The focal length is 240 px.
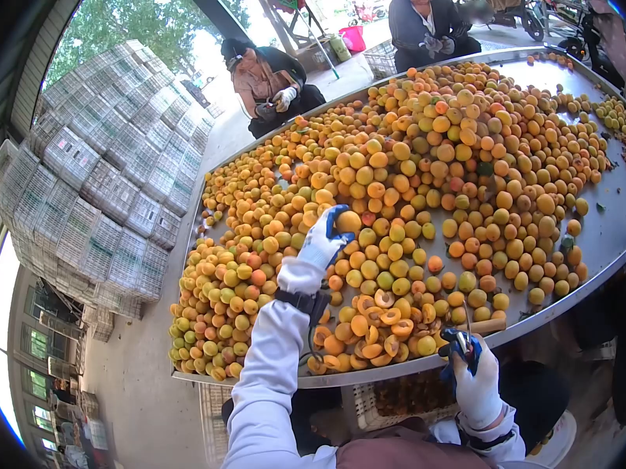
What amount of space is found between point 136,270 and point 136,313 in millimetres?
508

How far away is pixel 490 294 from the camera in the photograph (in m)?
0.381

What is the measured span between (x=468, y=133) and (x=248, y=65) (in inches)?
43.13

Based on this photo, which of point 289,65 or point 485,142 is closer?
point 485,142

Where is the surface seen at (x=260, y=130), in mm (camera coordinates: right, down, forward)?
(-276, -539, 1146)

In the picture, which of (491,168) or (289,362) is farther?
(491,168)

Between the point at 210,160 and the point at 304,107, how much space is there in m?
1.621

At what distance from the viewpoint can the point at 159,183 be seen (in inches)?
72.04

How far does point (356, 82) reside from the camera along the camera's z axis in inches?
68.74

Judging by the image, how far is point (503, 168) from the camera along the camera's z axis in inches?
15.99

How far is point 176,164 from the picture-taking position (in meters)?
2.114

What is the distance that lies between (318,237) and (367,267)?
0.581ft

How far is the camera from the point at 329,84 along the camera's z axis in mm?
2014

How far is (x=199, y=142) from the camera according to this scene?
266.8 centimetres

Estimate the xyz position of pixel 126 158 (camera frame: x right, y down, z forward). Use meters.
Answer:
(-1.628, -0.647, 1.535)

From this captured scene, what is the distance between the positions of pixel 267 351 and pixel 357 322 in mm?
208

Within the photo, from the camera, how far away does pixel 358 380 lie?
405mm

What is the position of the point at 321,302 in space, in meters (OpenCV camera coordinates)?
(0.015, 0.125, 0.427)

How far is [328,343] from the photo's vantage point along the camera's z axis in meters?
0.494

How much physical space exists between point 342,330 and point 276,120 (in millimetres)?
1030

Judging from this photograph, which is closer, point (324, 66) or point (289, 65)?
point (289, 65)

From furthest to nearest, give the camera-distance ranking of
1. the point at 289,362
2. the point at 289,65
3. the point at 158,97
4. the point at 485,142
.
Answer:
1. the point at 158,97
2. the point at 289,65
3. the point at 485,142
4. the point at 289,362

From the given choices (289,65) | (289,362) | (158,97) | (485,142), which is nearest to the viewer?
(289,362)
